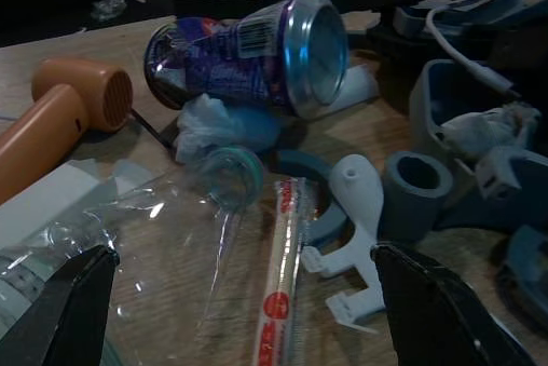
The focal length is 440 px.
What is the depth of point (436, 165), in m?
0.20
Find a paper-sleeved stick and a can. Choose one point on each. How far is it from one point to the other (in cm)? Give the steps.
Paper-sleeved stick: pixel (275, 310), depth ≈ 17.0 cm
Can: pixel (255, 45), depth ≈ 22.7 cm
Difference across the image ≈ 12.2 cm
Depth difference = 22.7 − 17.0 = 5.7 cm
Distance = √(difference across the image² + depth difference²) = √(12.2² + 5.7²) = 13.5 cm
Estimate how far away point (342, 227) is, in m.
0.21
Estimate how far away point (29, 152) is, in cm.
23.8
